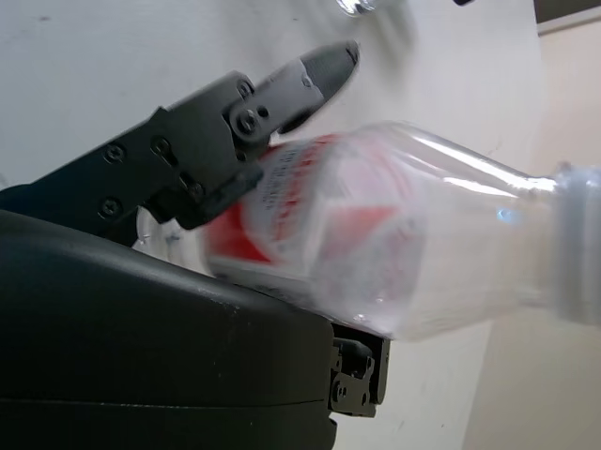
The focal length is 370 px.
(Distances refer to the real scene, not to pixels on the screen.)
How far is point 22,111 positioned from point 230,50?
0.106 metres

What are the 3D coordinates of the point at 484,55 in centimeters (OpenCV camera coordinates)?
(23.1, -22.4, 48.1)

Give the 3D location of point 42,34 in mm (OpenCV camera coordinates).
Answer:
(-102, -74, 140)

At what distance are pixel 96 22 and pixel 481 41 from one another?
47.1cm

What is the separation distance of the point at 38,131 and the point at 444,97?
1.243 ft

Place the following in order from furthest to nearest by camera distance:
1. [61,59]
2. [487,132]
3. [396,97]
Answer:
[487,132], [396,97], [61,59]

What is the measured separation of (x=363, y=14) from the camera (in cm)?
28.7

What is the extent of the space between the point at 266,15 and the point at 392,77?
0.475 feet

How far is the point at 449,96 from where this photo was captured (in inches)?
16.17

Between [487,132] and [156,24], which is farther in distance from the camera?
[487,132]

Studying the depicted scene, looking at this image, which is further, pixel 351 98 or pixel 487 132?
pixel 487 132

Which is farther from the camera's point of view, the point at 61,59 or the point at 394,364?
the point at 394,364

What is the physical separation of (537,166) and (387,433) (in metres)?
0.603

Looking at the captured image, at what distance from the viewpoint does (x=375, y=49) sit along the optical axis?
30.2 cm

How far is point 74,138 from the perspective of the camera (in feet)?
0.493

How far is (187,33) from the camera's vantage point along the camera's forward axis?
7.20 inches

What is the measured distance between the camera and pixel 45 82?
14.2cm

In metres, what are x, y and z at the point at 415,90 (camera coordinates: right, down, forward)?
(0.103, -0.131, 0.354)

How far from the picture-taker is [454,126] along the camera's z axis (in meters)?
0.427

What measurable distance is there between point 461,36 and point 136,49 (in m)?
0.391

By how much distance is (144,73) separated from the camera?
16.9 centimetres

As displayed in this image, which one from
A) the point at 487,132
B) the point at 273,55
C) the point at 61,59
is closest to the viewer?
the point at 61,59

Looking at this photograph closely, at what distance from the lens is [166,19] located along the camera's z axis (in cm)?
17.5
